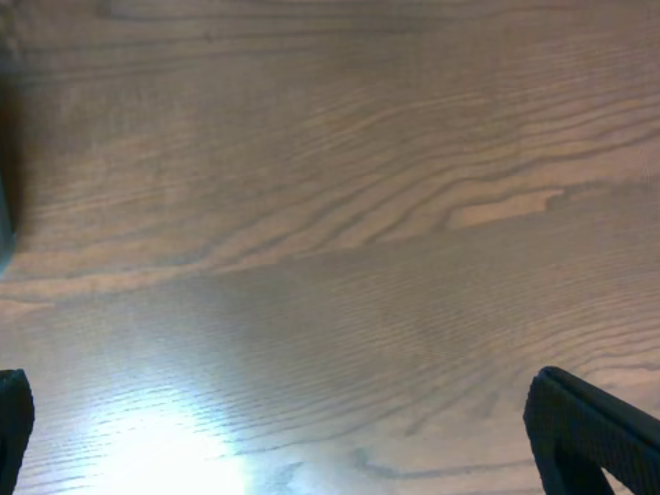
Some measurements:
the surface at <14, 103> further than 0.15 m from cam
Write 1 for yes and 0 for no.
1
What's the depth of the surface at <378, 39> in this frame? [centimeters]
43.2 cm.
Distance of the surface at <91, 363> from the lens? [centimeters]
37.4 cm.
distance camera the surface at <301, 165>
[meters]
0.414 m.
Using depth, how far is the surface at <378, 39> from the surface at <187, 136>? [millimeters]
205 mm.
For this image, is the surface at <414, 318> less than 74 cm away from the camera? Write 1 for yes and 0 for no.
1
